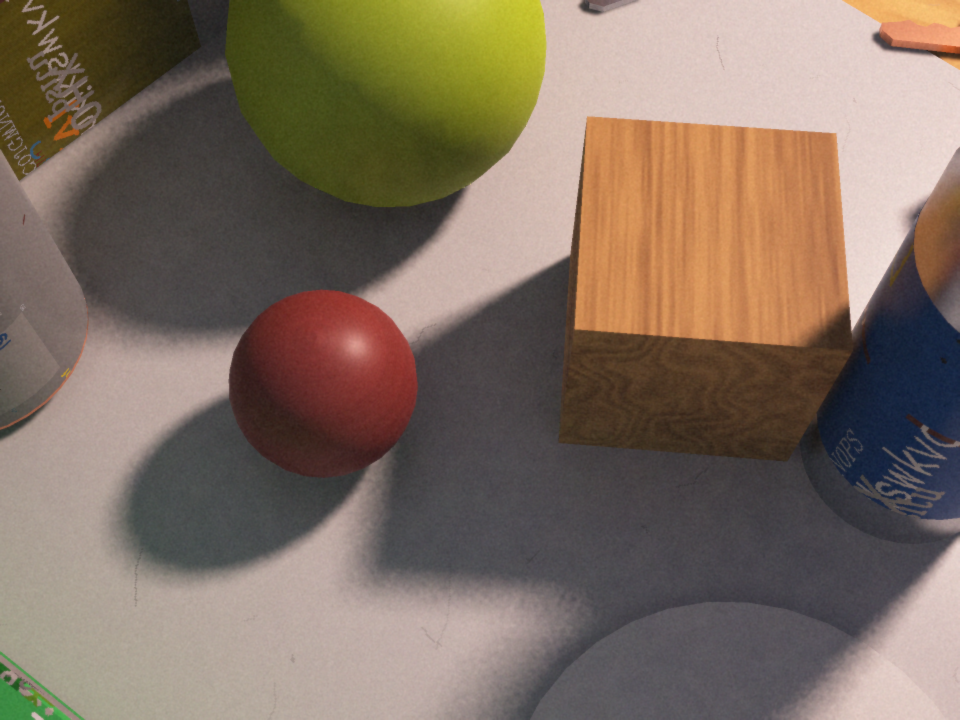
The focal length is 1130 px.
- Looking at this photo, what's the depth of the block at <703, 288>? Use a full sentence.
- The camera's distance to the block at <703, 288> comes out to 21.6 cm.
- What's the camera depth reading for the ball at <323, 383>? Use a full sentence.
- The ball at <323, 383> is at a depth of 22.2 cm.
- Distance from the ball at <323, 383> to the block at <703, 288>? Use a full sentence.
- A straight line from the block at <703, 288> to the ball at <323, 383> would be 7.6 cm long.
- Please determine how far apart point <780, 483> and point <5, 42> are. Use a full sentence.
- The straight-line distance between point <780, 483> and point <5, 42> is 20.3 cm.
- In this picture, how far from the camera is point <5, 42>? Use a full sentence.
- Looking through the camera, point <5, 42> is about 26.2 cm away.
